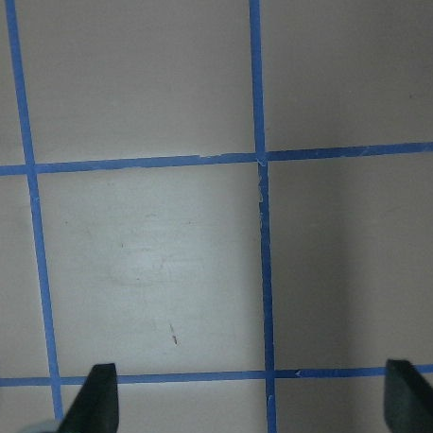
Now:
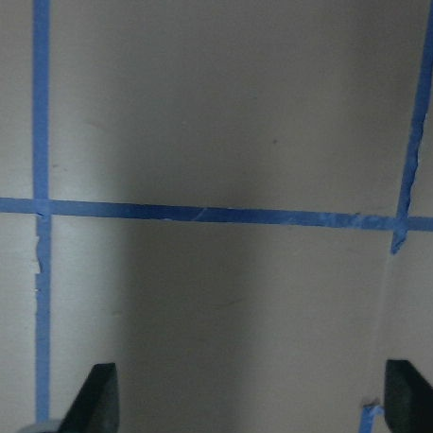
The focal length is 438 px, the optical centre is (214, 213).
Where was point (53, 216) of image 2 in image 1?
[269, 162]
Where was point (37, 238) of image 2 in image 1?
[259, 178]
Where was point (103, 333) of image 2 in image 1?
[304, 239]
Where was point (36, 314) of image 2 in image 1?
[259, 230]
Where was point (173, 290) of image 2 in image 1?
[349, 205]
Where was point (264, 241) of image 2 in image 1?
[409, 165]
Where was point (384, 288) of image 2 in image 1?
out of view
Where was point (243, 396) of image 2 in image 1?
[403, 278]
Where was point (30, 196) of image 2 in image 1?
[254, 150]
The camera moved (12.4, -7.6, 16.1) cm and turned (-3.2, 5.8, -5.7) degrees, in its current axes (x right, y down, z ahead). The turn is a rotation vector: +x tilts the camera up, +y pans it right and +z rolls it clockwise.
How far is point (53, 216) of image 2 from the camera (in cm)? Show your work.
Same point in image 1: (269, 162)
Lens distortion: small
With the camera's turn undone = (269, 162) rotated by (3.2, -5.8, 5.7) degrees = (231, 141)
Parallax in x = 231 - 53 = 178 px
Pixels from centre = 231 - 214 = 17 px
Depth = (focal length * move right - pixels from centre * move ahead) / parallax = (438 * 12.4 - 17 * 16.1) / 178 = (5431.2 - 273.7) / 178 = 5157.5 / 178 = 29.0 cm
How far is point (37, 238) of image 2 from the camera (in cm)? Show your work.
Same point in image 1: (259, 178)
Lens distortion: small
With the camera's turn undone = (259, 178) rotated by (3.2, -5.8, 5.7) degrees = (219, 156)
Parallax in x = 219 - 37 = 182 px
Pixels from centre = 219 - 214 = 5 px
Depth = (focal length * move right - pixels from centre * move ahead) / parallax = (438 * 12.4 - 5 * 16.1) / 182 = (5431.2 - 80.5) / 182 = 5350.7 / 182 = 29.4 cm
